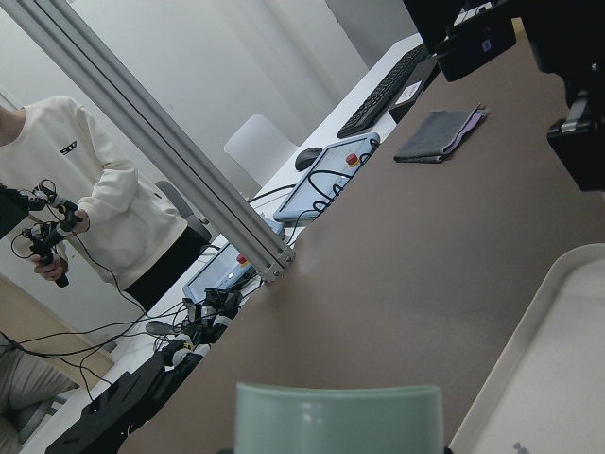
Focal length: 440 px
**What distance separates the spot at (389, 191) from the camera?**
728 millimeters

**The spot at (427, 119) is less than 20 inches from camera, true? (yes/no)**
no

